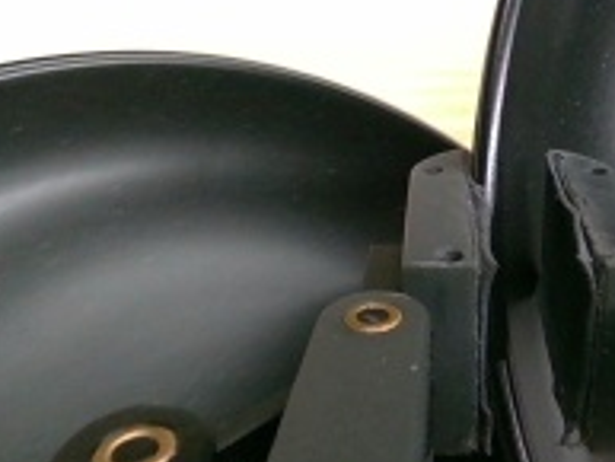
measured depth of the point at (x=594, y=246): 0.076 meters
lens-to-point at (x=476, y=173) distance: 0.100 meters
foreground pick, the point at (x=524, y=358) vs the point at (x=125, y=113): the point at (x=524, y=358)
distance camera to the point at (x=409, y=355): 0.067 meters
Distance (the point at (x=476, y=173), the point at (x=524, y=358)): 0.027 meters
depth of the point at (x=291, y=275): 0.179 meters
